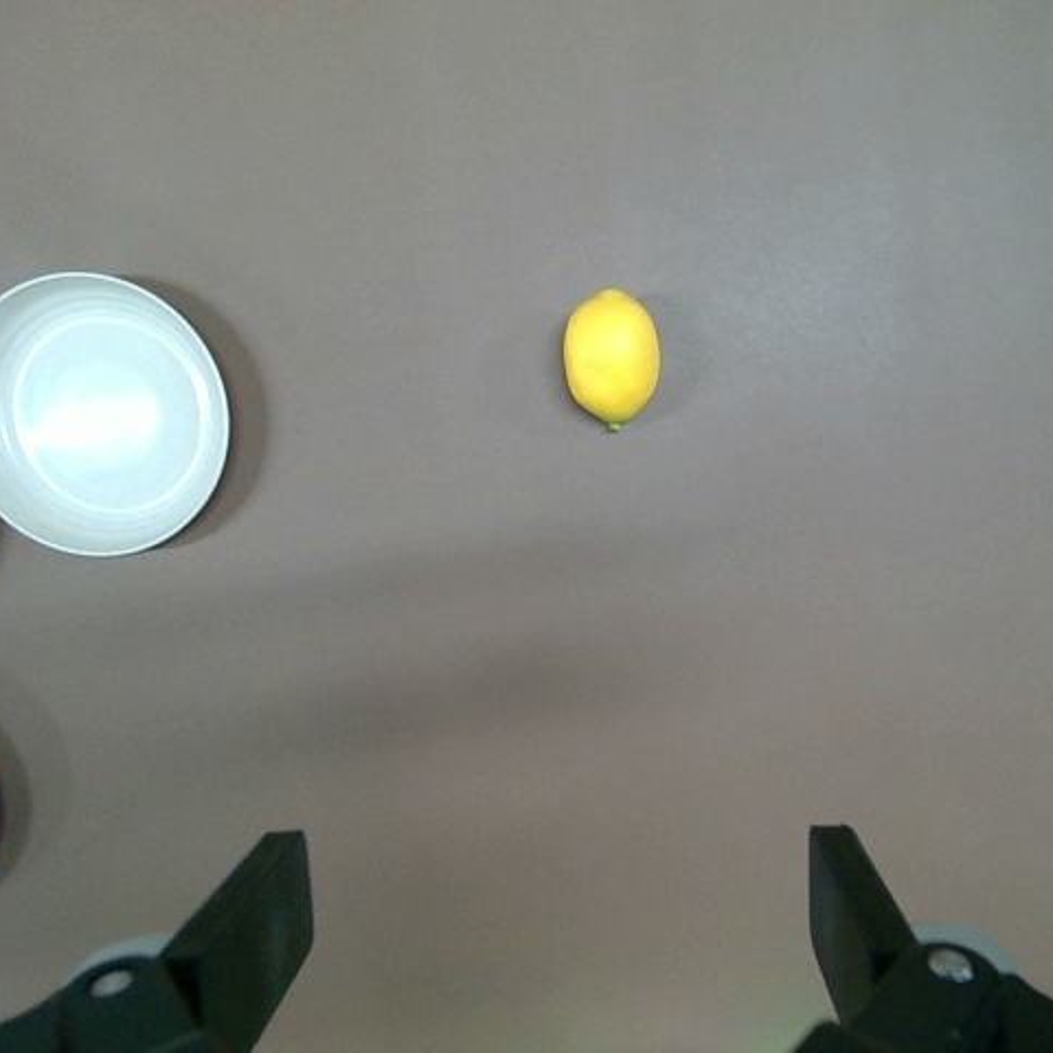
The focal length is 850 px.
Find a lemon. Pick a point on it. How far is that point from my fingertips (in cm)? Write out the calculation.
Where the fingertips would meet: at (561, 839), depth: about 16.4 cm
Lemon: at (608, 338), depth: about 54.8 cm
Forward = object depth - fingertip depth = 54.8 - 16.4 = 38.4 cm
Right of the fingertips: about 0.5 cm
Down from the fingertips: about -18.3 cm
Straight-line distance = sqrt(forward^2 + right^2 + down^2) = sqrt(38.4^2 + 0.5^2 + (-18.3)^2) = 42.5 cm
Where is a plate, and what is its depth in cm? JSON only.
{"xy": [88, 400], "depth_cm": 60.7}
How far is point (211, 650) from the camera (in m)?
0.643
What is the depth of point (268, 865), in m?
0.134
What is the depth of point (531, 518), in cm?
62.4
